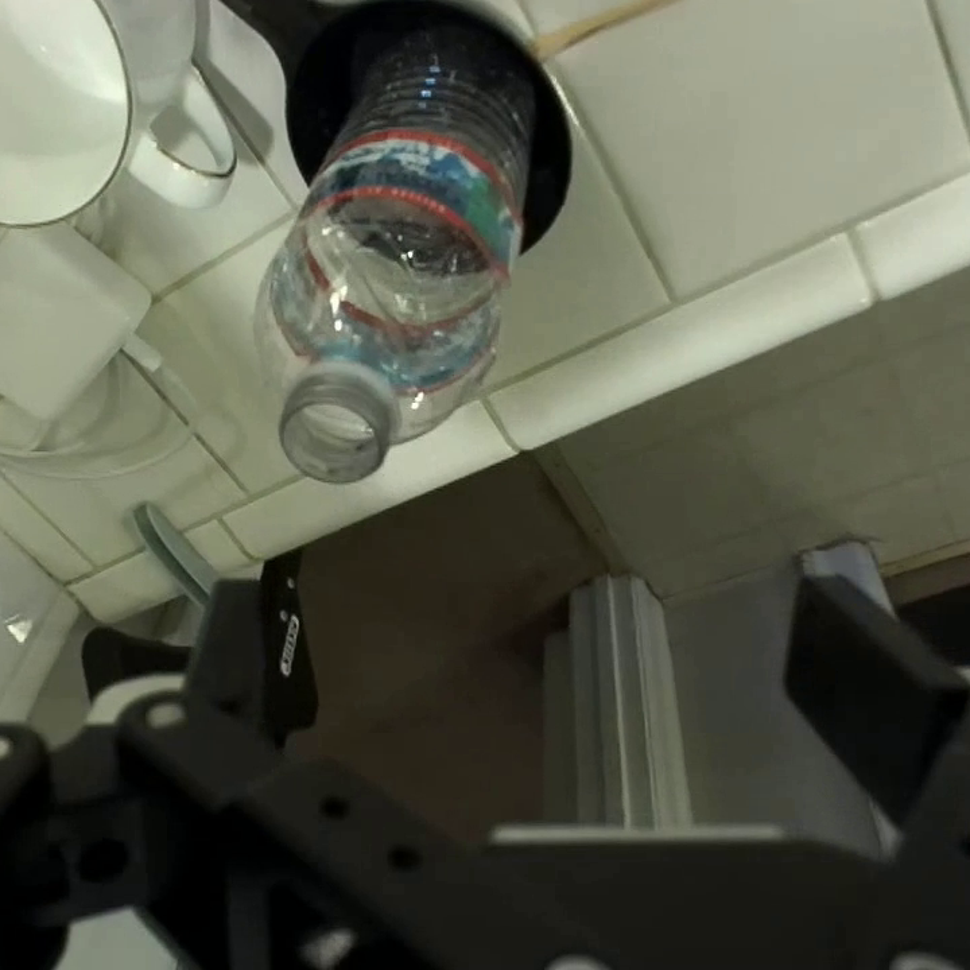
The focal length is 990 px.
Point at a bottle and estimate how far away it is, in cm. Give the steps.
Location: (377, 305)
Opposite edges: (302, 208), (500, 303)
Apparent span = sqrt((500 - 302)^2 + (303 - 208)^2) = 220 px
True span ≈ 6.0 cm
Distance = focal length * true span / apparent span = 990 * 6.0 / 220 = 27.0 cm
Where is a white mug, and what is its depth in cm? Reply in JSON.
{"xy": [7, 92], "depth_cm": 32.9}
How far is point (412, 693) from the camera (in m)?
1.880
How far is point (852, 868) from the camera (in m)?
0.092
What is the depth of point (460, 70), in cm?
31.3
